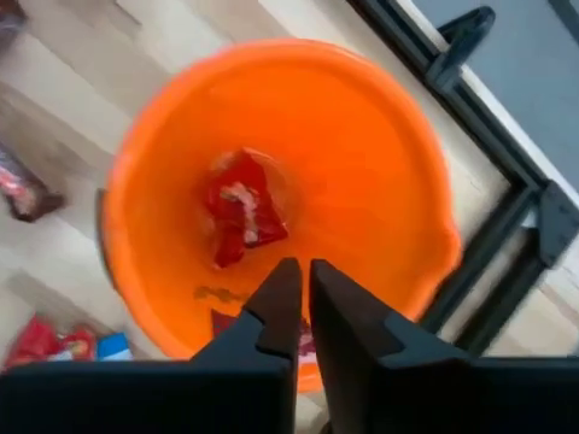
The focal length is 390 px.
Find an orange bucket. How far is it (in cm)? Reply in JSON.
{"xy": [290, 157], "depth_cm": 28.4}
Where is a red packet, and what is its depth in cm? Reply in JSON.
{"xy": [243, 220], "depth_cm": 28.8}
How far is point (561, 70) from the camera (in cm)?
139.8
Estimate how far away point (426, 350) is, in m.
0.061
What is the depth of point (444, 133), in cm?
34.7
